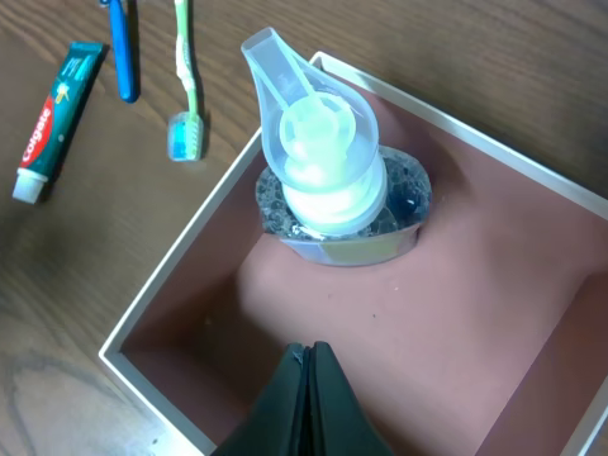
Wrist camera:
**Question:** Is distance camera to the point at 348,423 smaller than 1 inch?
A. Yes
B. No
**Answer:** B

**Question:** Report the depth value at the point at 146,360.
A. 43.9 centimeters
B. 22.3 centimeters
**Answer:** B

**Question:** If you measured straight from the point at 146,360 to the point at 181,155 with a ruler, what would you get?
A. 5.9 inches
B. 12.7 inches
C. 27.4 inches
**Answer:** A

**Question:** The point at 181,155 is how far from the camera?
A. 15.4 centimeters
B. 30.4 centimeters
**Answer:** B

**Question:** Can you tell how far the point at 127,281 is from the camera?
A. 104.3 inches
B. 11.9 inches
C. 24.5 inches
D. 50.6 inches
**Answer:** B

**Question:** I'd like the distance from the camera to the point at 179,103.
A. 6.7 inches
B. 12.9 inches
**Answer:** B

